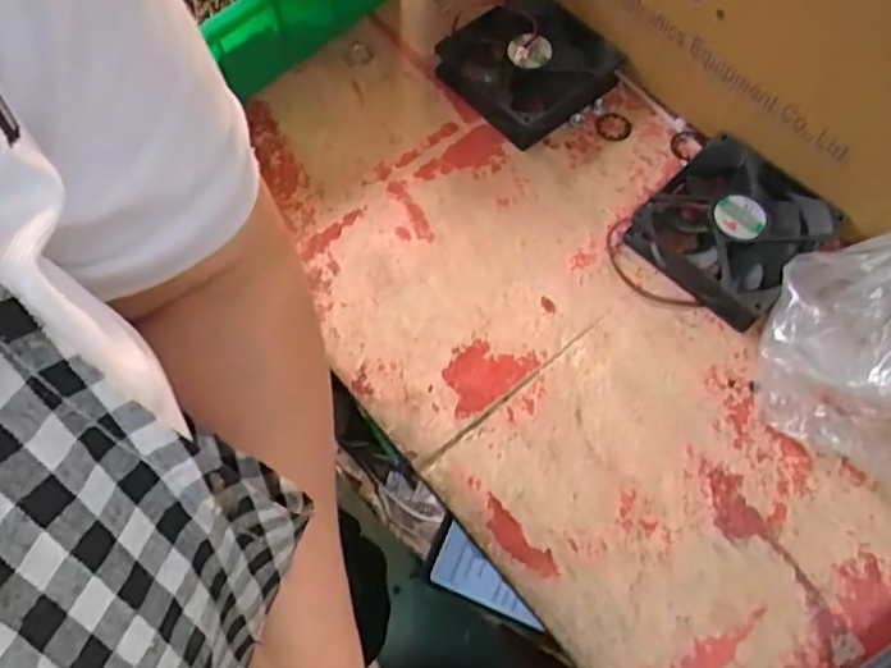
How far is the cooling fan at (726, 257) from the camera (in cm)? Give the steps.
Edge pixels: (646, 199), (775, 301)
Actual size ≈ 9.8 cm
Size in the image = sqrt((775 - 646)^2 + (301 - 199)^2) = 164 px
Focal length ≈ 720 px
Distance = focal length * actual size / size in the image = 720 * 9.8 / 164 = 43.0 cm
